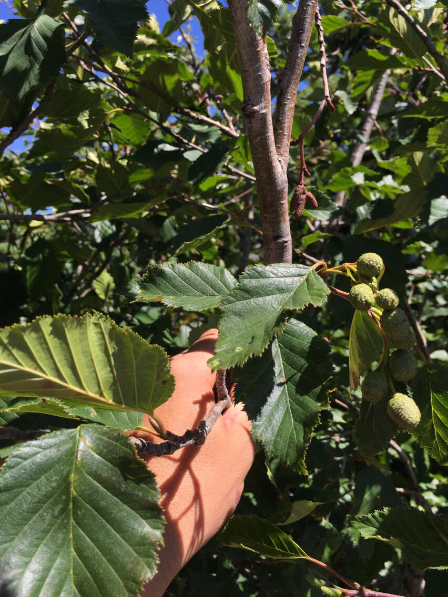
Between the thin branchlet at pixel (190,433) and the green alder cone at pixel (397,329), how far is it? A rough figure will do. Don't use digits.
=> Ten centimetres
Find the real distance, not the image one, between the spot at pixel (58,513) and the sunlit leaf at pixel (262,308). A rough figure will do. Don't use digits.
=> Eleven centimetres
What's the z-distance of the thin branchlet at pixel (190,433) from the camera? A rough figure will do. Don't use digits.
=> Twenty-six centimetres
